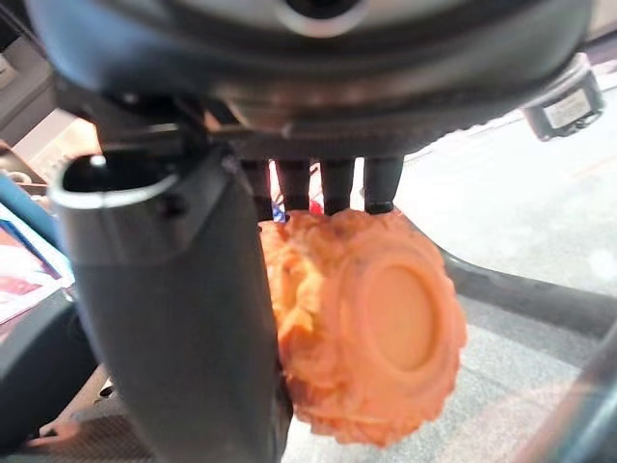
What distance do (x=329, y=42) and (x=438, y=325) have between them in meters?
0.086

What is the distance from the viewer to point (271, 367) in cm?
7.1

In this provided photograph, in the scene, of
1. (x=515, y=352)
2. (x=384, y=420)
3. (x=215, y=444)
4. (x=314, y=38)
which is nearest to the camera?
(x=314, y=38)

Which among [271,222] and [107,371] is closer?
[107,371]

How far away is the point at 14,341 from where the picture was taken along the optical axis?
0.410 ft

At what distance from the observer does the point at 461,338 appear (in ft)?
0.321

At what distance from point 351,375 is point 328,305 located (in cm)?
2.2

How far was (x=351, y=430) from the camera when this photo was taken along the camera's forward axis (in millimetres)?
87

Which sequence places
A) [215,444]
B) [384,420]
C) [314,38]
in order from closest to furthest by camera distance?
[314,38] < [215,444] < [384,420]

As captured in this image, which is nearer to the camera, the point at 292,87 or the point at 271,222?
the point at 292,87

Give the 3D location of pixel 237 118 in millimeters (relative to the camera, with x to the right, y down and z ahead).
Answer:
(-13, -22, 52)

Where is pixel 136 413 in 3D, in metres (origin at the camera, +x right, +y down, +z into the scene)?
(-0.034, 0.034, 0.056)

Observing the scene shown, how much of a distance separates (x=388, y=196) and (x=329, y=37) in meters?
0.074

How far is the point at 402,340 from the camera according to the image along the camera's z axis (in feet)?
0.295

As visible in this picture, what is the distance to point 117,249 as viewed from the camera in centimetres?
4.4

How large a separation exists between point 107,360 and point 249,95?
2.06 inches

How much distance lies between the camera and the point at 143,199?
4.2 centimetres

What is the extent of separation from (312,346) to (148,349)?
46 mm

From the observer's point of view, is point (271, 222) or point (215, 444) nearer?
point (215, 444)

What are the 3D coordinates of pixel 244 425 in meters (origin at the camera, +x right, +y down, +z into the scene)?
(-0.015, 0.043, 0.067)

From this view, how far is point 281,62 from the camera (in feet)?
0.150

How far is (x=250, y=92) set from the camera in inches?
1.94

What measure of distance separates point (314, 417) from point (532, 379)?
53.0cm
